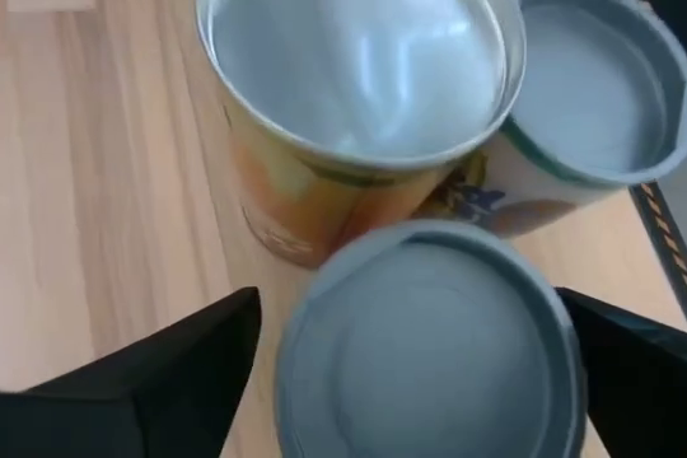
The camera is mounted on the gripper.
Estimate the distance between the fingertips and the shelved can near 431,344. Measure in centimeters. 2.3
